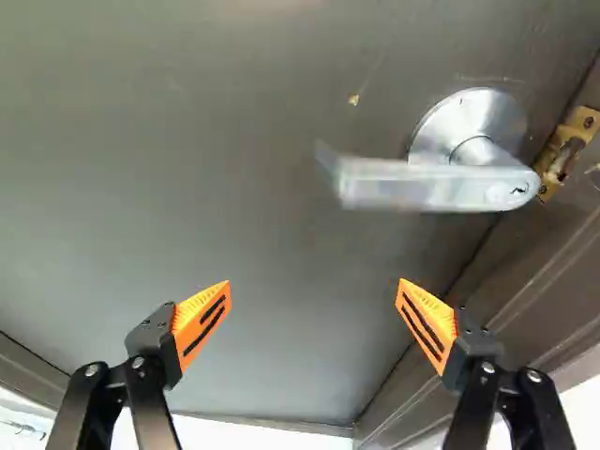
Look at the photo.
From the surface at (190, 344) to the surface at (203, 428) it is 93.6 cm.
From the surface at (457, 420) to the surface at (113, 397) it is 14.9 cm.
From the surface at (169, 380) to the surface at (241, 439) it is 90.9 cm.
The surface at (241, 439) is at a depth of 75.0 cm.
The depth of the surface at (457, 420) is 8.1 cm.
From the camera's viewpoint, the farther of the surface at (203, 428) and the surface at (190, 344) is the surface at (203, 428).
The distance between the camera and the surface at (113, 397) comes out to 10.1 cm.
